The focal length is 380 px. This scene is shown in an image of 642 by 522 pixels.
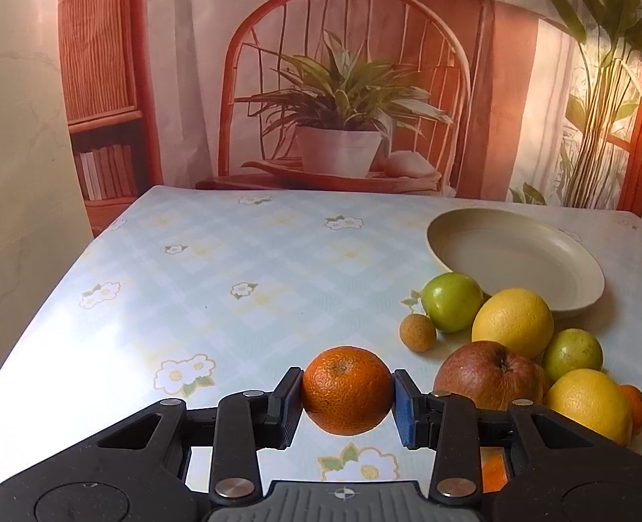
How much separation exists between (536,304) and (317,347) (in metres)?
0.159

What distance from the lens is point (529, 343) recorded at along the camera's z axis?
0.220m

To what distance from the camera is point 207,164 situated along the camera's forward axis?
63.6 centimetres

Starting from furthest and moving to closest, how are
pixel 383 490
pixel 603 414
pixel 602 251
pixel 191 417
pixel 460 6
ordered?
1. pixel 460 6
2. pixel 602 251
3. pixel 603 414
4. pixel 191 417
5. pixel 383 490

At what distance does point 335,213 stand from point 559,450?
1.368 ft

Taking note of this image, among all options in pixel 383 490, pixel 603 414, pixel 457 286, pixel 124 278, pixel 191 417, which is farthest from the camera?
pixel 124 278

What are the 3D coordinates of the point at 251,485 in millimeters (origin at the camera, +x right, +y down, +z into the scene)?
(-13, 41, 60)

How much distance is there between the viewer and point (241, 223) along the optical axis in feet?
1.433

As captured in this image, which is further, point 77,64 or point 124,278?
point 77,64

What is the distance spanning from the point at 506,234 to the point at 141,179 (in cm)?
60.7

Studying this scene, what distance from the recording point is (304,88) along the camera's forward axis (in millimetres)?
558

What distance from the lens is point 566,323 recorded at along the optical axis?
0.284 m

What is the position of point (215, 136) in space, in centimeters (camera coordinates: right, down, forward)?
(-18.3, -21.4, 60.7)

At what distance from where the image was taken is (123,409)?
0.701ft

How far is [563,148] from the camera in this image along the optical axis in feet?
1.926

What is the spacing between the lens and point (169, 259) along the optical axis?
0.369 metres

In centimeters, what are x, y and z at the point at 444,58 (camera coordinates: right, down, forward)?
(19.0, -32.7, 51.7)

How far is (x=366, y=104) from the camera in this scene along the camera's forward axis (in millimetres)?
566

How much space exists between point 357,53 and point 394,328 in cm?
44.4

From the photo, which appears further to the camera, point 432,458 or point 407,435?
point 432,458

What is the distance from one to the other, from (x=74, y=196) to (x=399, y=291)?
84.7 cm

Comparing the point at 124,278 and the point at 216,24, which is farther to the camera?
the point at 216,24

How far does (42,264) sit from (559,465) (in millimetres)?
1036
